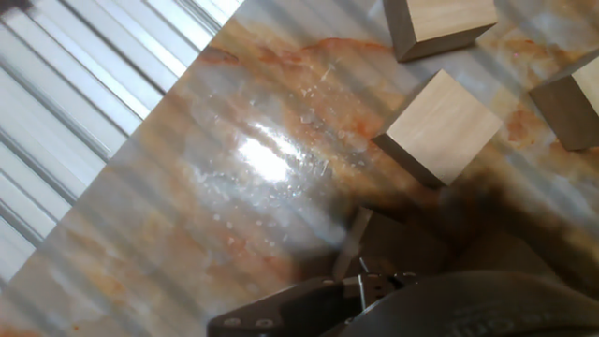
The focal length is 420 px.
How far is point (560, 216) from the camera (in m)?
0.359
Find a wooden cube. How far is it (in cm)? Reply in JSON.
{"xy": [566, 96], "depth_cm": 32.1}
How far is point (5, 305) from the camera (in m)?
0.347
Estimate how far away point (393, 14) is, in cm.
33.7
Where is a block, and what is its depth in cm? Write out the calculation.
Pixel: (435, 26)
Edge pixels: (390, 30), (486, 30)
Apparent size = 486 - 390 = 96 px
Real size ≈ 7.2 cm
Depth = focal length · real size / apparent size = 420 · 7.2 / 96 = 31.5 cm
